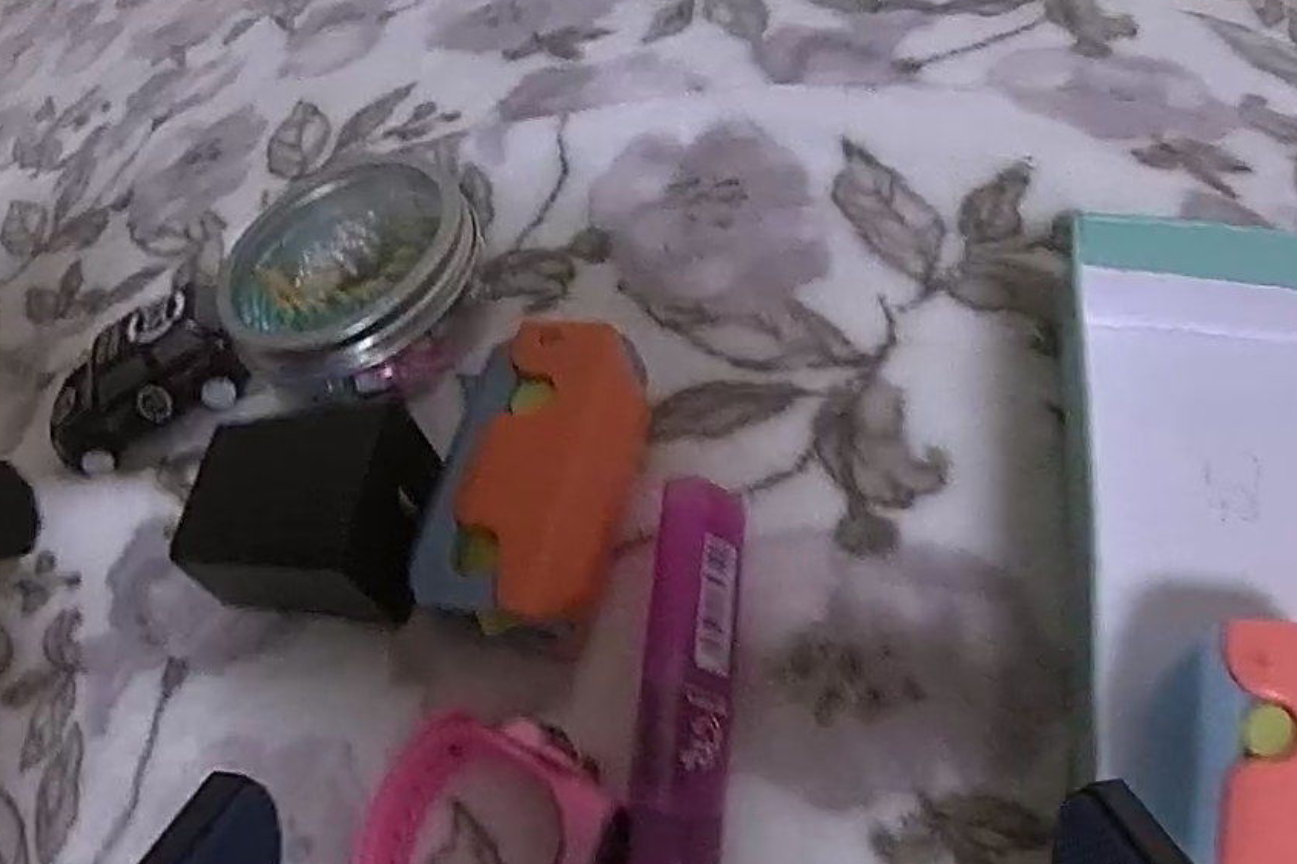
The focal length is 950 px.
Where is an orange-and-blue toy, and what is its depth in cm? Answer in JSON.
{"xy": [539, 493], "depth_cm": 18.4}
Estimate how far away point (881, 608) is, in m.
0.18
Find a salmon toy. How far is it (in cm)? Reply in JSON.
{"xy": [1288, 777], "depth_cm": 12.7}
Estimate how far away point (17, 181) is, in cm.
35.0
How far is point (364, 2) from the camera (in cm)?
34.9
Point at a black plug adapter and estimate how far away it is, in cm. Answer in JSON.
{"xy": [309, 534], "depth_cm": 17.9}
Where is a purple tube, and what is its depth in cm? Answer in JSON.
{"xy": [689, 688], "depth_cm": 16.5}
